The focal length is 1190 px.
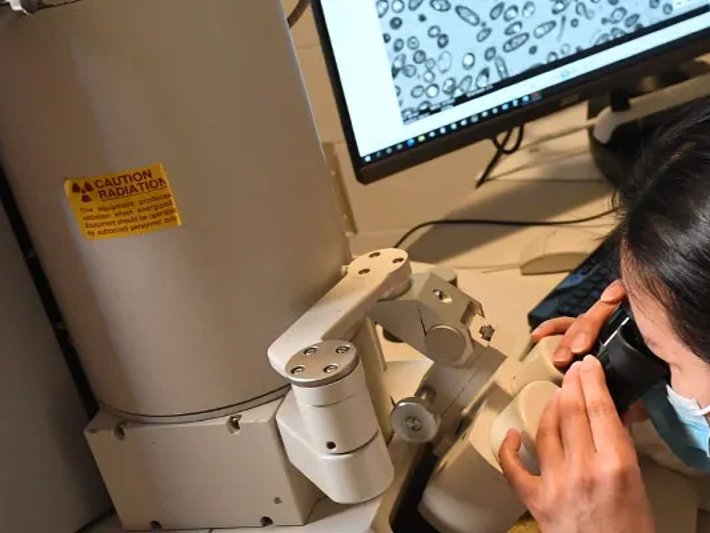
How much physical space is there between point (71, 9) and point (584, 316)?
17.1 inches

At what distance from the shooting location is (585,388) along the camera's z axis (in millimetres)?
803

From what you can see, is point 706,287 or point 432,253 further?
point 432,253

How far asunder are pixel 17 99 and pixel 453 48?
52 centimetres

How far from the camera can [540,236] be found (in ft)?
4.21

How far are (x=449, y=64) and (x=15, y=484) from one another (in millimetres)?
557

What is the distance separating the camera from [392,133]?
1.12 metres

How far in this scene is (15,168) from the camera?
0.75m

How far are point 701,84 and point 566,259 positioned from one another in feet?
1.17

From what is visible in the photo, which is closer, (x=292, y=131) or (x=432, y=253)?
(x=292, y=131)

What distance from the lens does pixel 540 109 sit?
1.23 meters

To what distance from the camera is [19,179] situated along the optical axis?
29.5 inches

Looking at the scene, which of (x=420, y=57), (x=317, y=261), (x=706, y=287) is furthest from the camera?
(x=420, y=57)

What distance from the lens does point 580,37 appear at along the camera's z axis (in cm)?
123

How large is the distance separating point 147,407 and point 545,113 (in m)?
0.60

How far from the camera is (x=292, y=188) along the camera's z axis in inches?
30.0

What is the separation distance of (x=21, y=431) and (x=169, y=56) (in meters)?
0.28

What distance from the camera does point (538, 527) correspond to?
0.83m

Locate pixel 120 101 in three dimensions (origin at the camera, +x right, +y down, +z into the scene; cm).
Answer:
(-13, -9, 69)

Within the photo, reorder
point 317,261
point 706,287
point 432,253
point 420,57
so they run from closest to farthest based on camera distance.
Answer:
point 706,287 → point 317,261 → point 420,57 → point 432,253

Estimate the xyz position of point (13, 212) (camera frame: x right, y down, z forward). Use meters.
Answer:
(-0.21, -0.03, 0.79)

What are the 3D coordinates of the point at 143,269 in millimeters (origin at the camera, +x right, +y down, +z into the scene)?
(-125, 2, 743)

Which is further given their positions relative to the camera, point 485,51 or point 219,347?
point 485,51
